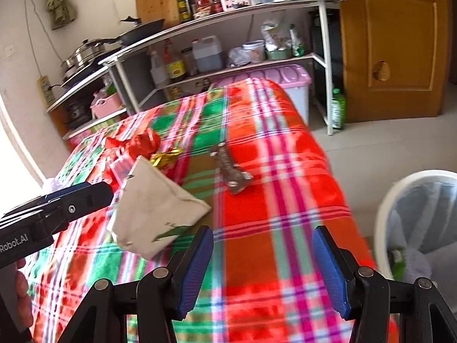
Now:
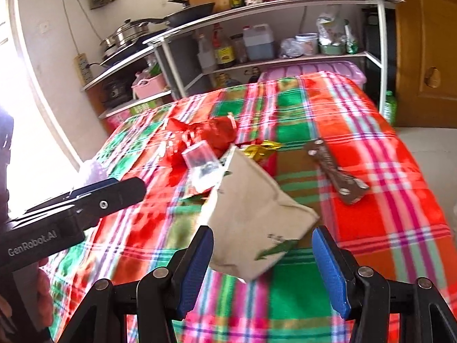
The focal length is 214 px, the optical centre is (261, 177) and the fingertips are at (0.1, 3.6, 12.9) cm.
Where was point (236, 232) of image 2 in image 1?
[139, 222]
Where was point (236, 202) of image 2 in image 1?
[139, 199]
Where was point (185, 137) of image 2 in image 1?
[118, 153]
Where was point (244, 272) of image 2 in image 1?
[141, 250]
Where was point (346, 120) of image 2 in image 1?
[256, 121]
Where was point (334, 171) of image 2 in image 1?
[228, 167]
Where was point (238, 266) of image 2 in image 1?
[137, 245]
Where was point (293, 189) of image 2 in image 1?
[195, 186]
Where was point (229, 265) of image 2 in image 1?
[129, 244]
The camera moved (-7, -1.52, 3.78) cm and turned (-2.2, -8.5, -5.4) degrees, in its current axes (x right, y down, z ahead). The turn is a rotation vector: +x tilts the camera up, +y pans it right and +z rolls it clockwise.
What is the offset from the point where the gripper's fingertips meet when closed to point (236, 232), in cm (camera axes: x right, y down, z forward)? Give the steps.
In image 1: (139, 222)
Lens distortion: too large to triangulate
Depth ≈ 14.4 cm
Right of the camera = (x − centre x) × depth / focal length = (236 − 261) × 14.4 / 214 = -1.7 cm
Down from the camera = (y − centre y) × depth / focal length = (232 − 177) × 14.4 / 214 = 3.7 cm
From the fingertips = (right, down, depth) − fingertips = (-1.7, 3.7, 14.4) − (0.1, 3.6, 12.9) = (-1.8, 0.1, 1.5) cm
Is that point where the fingertips would close? maybe
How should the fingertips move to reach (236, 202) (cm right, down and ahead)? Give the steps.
In image 1: (139, 199)
Lens distortion: too large to triangulate
Depth ≈ 14.9 cm
Right of the camera = (x − centre x) × depth / focal length = (236 − 261) × 14.9 / 214 = -1.7 cm
Down from the camera = (y − centre y) × depth / focal length = (202 − 177) × 14.9 / 214 = 1.7 cm
From the fingertips = (right, down, depth) − fingertips = (-1.7, 1.7, 14.9) − (0.1, 3.6, 12.9) = (-1.8, -1.9, 2.0) cm
Is that point where the fingertips would close? no
